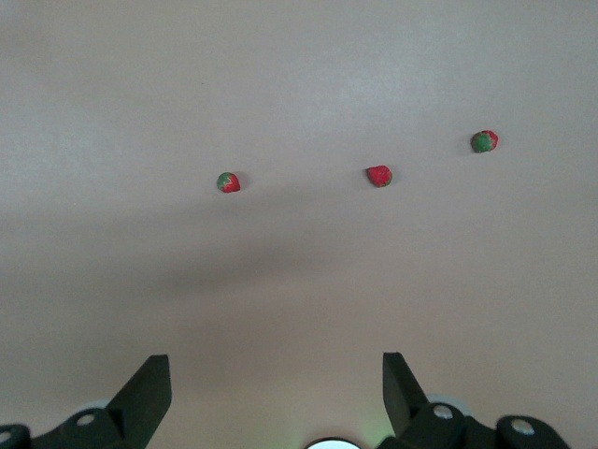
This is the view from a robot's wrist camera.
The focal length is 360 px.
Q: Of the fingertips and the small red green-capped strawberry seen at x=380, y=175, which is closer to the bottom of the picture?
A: The fingertips.
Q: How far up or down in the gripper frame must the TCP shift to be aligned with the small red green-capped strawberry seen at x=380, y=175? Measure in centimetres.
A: Up 9.1 cm.
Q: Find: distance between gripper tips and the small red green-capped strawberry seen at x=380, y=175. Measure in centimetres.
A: 43.3 cm.
